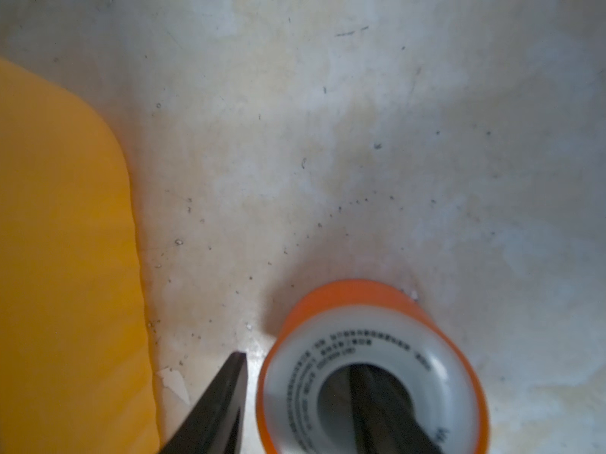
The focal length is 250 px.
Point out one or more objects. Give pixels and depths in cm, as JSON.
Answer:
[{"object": "orange-rimmed spool", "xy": [368, 345], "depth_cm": 7.4}]

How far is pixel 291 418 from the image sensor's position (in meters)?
0.078

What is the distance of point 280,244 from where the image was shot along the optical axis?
4.17 inches

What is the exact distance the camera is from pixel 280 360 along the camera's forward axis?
0.077 m

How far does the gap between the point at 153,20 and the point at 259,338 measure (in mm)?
134

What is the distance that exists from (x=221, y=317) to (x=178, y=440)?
0.165ft

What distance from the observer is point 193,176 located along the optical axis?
107mm

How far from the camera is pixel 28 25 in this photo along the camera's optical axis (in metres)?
0.108

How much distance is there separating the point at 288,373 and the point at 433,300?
0.203ft

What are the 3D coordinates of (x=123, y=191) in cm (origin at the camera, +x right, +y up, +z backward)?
(-7.6, 1.4, -10.3)

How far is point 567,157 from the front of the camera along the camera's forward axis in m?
0.093

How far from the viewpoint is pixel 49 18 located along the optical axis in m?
0.107

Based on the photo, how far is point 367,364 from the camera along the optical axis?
0.078 meters

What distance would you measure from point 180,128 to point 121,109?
0.030 m

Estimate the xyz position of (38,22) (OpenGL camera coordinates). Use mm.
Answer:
(-121, 87, -108)
